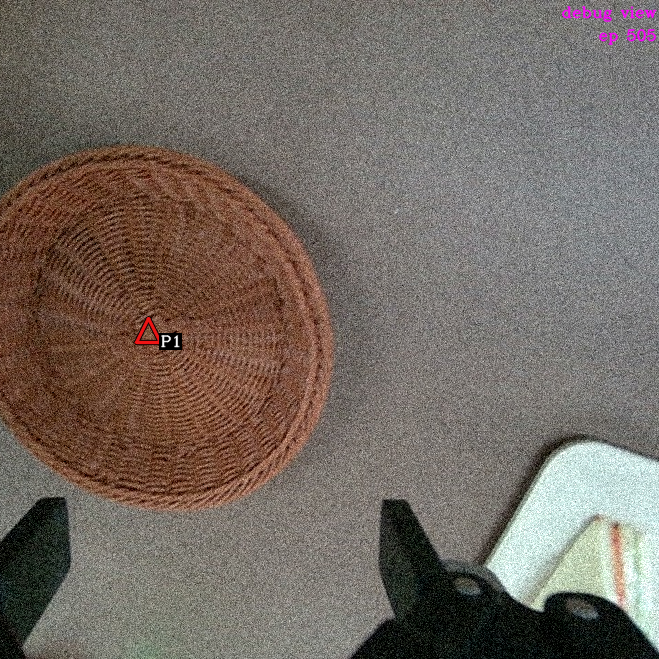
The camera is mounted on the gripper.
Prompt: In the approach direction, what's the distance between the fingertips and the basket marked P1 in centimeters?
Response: 28.7 centimeters

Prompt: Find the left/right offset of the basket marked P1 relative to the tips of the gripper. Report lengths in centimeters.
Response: left by 8.6 centimeters

